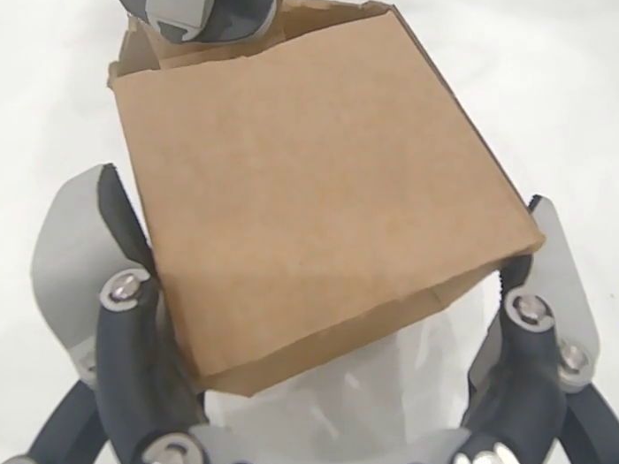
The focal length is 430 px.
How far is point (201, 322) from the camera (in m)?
0.082
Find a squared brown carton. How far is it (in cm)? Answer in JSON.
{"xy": [324, 198], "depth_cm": 9.4}
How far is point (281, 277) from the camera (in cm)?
8.7
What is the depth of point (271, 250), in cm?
8.8
